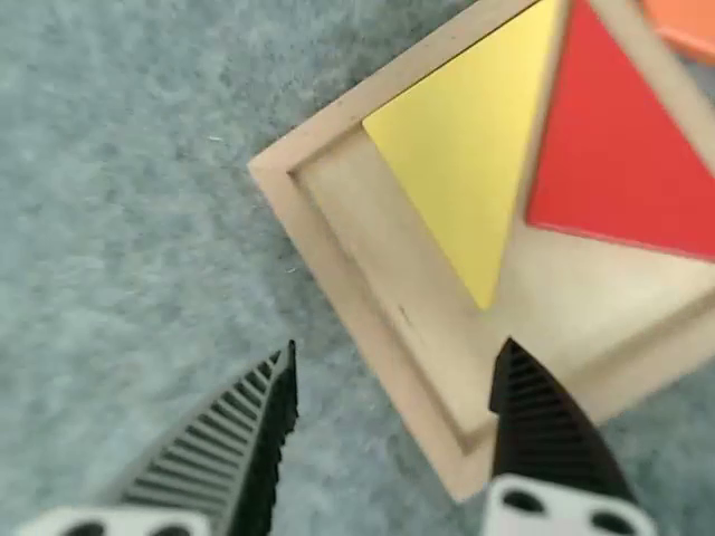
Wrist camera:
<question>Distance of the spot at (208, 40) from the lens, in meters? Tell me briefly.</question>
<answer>Along the camera's viewing axis, the spot at (208, 40) is 0.172 m out.</answer>
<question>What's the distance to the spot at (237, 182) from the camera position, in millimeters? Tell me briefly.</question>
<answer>From the lens, the spot at (237, 182) is about 170 mm away.</answer>
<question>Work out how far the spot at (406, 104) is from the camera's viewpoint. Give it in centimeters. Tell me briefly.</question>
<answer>The spot at (406, 104) sits 15.4 cm from the camera.</answer>
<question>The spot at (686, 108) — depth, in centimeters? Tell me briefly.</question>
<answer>The depth of the spot at (686, 108) is 14.0 cm.</answer>
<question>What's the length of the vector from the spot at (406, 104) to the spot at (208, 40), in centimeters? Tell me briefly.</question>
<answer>From the spot at (406, 104) to the spot at (208, 40) it is 7.2 cm.</answer>
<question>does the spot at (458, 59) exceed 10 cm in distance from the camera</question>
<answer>yep</answer>
